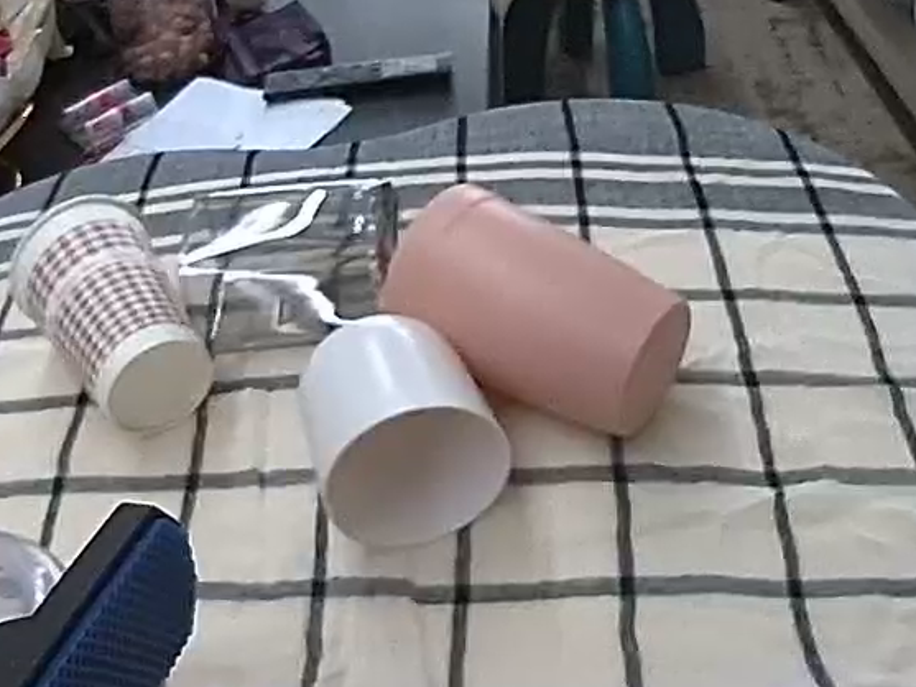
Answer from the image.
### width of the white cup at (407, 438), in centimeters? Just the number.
6.2

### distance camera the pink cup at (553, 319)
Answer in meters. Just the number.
0.374

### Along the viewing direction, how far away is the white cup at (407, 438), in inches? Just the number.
13.1

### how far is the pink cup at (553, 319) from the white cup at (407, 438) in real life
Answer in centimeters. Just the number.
7.3

